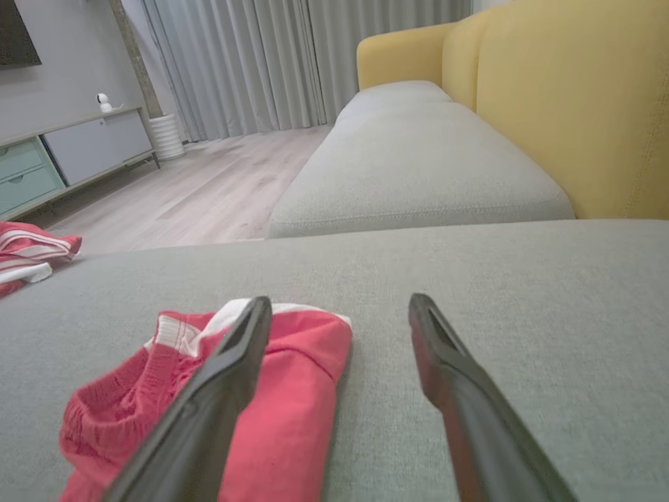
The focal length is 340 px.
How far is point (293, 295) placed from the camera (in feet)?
1.085

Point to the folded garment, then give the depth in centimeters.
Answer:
(280,404), 18.3 centimeters

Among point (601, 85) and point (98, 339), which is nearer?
point (98, 339)

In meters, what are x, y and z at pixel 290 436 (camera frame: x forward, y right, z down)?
(0.168, -0.022, 0.095)

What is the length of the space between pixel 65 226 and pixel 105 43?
75.08 inches

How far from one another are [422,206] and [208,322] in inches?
17.45

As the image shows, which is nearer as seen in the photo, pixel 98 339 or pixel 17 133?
pixel 98 339

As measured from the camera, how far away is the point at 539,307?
0.896 ft

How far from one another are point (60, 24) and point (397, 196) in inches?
129.51

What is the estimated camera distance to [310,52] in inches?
136.96

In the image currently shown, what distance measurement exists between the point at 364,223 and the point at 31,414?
1.621 feet

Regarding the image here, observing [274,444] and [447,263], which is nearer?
[274,444]

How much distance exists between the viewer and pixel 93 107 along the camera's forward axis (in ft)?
9.251

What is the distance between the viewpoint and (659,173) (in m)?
0.477

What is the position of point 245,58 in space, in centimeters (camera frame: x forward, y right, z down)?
(360.3, -89.8, -193.6)

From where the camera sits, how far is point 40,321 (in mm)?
372

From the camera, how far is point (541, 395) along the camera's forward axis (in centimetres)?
20.5

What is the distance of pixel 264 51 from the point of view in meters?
3.542
